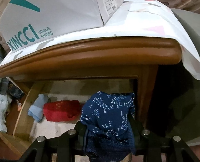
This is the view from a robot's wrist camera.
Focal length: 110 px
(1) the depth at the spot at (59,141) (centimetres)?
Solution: roughly 6.4 cm
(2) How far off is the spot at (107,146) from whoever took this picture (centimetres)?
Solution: roughly 7.9 cm
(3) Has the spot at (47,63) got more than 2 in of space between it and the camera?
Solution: yes
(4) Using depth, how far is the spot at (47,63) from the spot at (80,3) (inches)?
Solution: roughly 3.4 in
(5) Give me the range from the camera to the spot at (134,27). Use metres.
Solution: roughly 0.098 m
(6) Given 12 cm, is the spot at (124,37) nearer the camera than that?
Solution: yes
